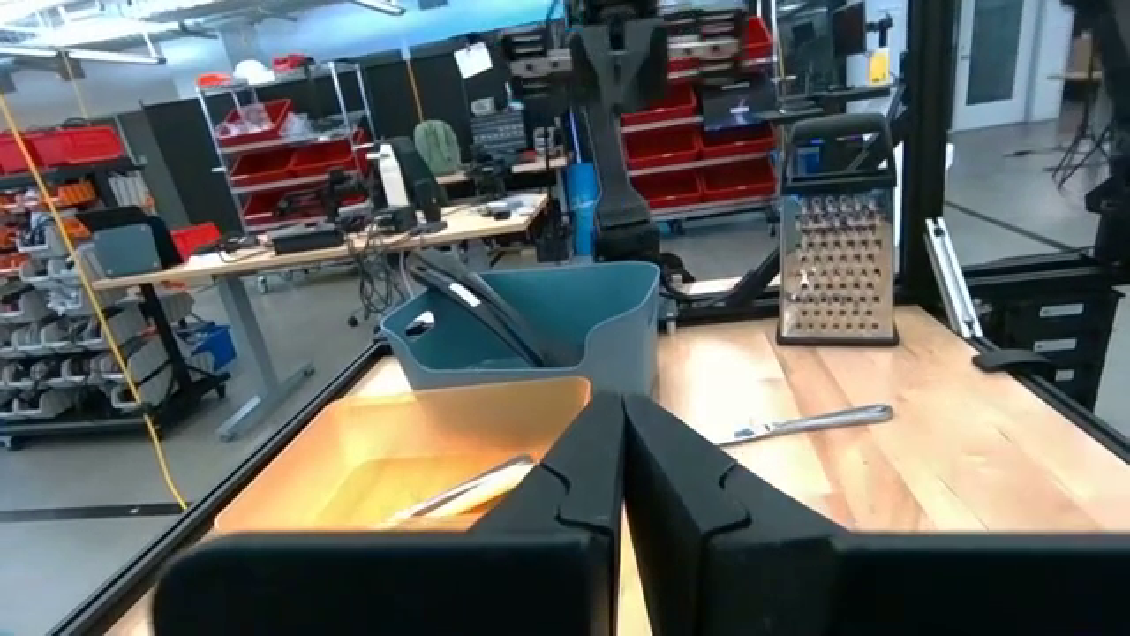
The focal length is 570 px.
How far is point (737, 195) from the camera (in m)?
4.558
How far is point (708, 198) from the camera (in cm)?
459.4
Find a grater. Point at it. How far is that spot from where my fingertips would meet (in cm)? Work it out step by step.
Where the fingertips would meet: at (622, 423), depth ≈ 11.0 cm
Grater: at (837, 211), depth ≈ 63.4 cm
Ahead = object depth − fingertip depth = 63.4 − 11.0 = 52.4 cm
Right of the fingertips ≈ 28.9 cm
Down from the fingertips ≈ -14.4 cm
Total distance = √(ahead² + right² + down²) = √(52.4² + 28.9² + (-14.4)²) = 61.5 cm
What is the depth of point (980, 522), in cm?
38.2
